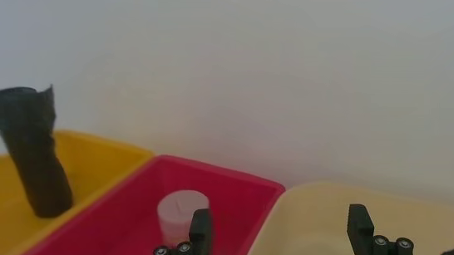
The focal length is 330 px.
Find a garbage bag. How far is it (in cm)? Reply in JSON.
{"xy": [27, 113], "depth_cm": 35.0}
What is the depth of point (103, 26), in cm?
46.7
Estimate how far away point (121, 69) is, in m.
0.49
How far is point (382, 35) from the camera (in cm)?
35.1
